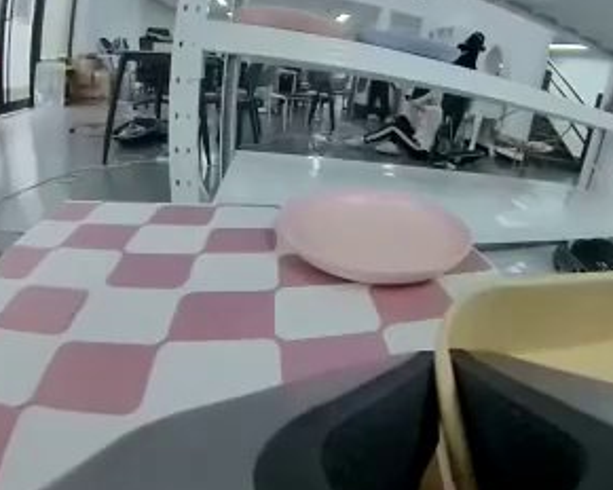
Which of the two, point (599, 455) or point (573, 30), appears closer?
point (599, 455)

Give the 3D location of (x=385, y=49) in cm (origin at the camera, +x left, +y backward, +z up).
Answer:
(-12.2, -51.0, 35.9)

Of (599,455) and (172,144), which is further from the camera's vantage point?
(172,144)

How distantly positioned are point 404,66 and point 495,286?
0.56m

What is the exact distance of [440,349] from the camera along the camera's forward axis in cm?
10.0

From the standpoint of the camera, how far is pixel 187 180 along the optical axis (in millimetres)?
617

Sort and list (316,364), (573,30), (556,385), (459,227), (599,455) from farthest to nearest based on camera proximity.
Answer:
(573,30) → (459,227) → (316,364) → (556,385) → (599,455)

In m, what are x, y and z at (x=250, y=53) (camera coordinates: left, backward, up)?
(0.114, -0.511, 0.315)

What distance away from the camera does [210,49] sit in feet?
1.66

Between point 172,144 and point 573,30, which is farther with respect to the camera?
point 573,30

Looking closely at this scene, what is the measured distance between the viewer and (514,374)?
76mm

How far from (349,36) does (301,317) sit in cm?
52.8

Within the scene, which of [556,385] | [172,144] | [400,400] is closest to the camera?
[556,385]

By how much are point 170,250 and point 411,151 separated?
9.511ft

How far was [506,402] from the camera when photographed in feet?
0.23

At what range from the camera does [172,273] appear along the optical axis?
1.145 ft

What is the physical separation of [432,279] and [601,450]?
1.028 feet

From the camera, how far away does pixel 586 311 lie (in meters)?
0.10

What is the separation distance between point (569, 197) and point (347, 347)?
1.55 m

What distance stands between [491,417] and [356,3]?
6.45 m

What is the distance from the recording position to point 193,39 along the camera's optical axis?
49.5 cm

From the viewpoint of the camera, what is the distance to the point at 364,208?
0.47m

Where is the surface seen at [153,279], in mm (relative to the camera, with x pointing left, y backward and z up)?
(155, -338, -36)
